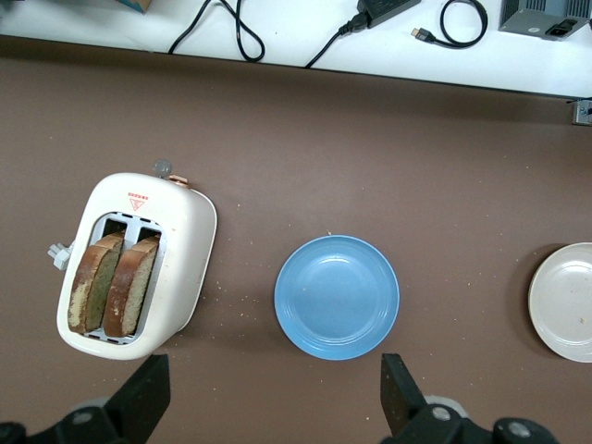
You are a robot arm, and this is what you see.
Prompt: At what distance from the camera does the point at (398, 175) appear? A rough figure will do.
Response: ~60 cm

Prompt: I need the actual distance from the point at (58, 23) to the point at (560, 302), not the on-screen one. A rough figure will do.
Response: ~95 cm

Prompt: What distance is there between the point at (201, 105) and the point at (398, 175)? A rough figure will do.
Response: ~35 cm

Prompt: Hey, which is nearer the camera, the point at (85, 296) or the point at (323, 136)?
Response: The point at (85, 296)

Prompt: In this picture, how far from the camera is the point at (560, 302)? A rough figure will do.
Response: ~60 cm

